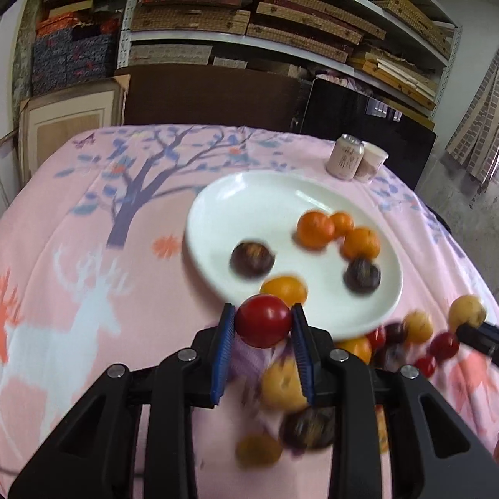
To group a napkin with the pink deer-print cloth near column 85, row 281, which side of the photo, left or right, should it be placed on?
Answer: left
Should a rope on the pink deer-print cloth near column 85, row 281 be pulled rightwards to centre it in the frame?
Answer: yes
